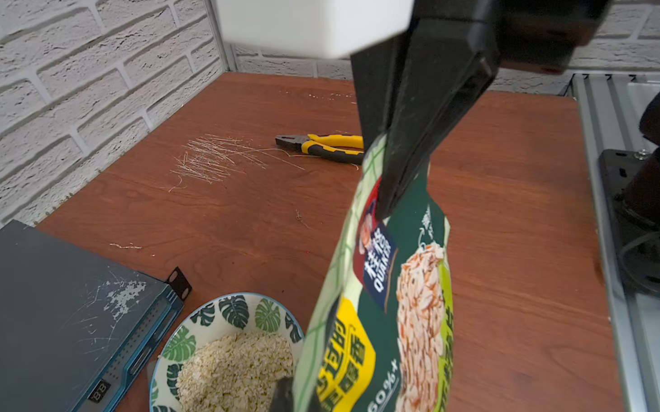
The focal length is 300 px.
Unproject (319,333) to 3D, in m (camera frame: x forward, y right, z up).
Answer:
(0.087, -0.004, -0.035)

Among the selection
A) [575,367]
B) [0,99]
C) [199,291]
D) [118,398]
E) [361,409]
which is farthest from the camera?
[0,99]

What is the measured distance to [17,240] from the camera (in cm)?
34.3

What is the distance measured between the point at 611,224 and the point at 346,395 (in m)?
0.40

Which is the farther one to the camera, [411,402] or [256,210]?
[256,210]

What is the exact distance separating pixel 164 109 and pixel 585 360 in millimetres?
739

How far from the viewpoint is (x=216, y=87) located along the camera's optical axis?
0.70 metres

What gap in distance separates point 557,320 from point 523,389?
2.93 inches

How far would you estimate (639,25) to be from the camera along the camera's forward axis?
0.52 metres

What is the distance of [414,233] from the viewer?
17.2cm

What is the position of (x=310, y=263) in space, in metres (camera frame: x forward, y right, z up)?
(0.348, -0.025, -0.063)

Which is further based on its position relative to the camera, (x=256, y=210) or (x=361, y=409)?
(x=256, y=210)

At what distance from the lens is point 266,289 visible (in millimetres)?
327

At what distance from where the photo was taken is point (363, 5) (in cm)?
6.6

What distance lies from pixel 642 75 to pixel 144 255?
800mm

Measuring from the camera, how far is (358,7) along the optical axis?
0.214ft

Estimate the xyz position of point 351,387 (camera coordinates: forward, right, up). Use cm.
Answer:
(10.1, 0.7, -5.6)

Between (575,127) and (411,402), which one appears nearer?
(411,402)

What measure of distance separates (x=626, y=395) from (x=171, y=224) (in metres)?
0.49

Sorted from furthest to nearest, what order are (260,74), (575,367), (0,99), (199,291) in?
(260,74)
(0,99)
(199,291)
(575,367)

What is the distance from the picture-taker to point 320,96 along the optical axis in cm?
62.3

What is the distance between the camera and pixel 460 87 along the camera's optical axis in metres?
0.12

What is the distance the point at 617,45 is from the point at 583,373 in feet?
1.69
